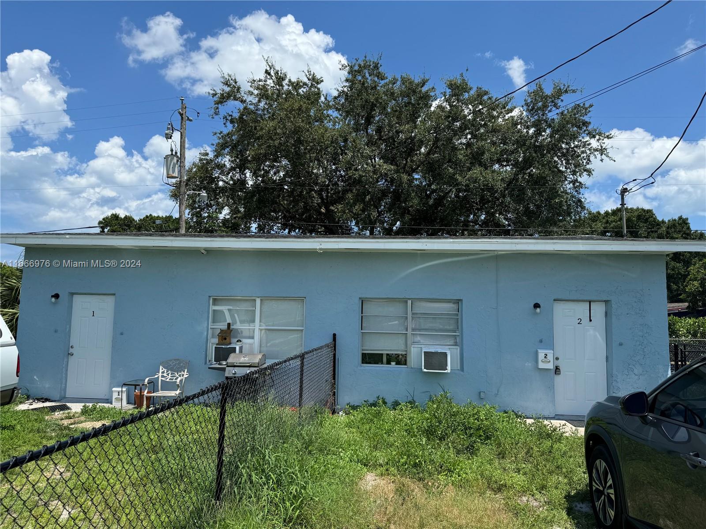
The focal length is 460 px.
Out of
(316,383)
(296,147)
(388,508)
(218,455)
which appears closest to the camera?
(218,455)

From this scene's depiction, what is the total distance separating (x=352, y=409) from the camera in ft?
26.1

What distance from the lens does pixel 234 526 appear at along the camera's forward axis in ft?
10.0

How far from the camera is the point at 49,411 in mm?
7711

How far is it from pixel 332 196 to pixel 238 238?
1224cm

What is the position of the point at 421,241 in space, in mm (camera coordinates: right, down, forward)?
(1192, -402, 7918)

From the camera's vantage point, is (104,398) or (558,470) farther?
(104,398)

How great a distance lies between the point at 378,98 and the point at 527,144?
6468mm

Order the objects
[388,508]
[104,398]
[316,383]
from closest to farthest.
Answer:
1. [388,508]
2. [316,383]
3. [104,398]

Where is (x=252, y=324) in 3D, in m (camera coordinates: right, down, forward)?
(-1.91, 1.14, 8.65)

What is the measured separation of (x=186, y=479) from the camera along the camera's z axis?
335 cm

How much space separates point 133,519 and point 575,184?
19.5 metres

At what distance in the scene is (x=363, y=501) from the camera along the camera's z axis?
4.07 metres

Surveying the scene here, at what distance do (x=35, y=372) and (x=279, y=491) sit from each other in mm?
7284

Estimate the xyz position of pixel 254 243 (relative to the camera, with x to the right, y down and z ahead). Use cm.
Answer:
(-176, -38, 819)

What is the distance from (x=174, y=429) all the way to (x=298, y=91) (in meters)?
17.8

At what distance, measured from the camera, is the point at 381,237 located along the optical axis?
819cm

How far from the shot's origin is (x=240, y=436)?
3871 mm

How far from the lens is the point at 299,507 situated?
12.4 feet

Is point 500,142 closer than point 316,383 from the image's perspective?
No

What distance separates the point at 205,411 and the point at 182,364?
5.11 metres

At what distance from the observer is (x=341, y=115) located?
20562mm

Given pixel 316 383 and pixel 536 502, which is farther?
pixel 316 383
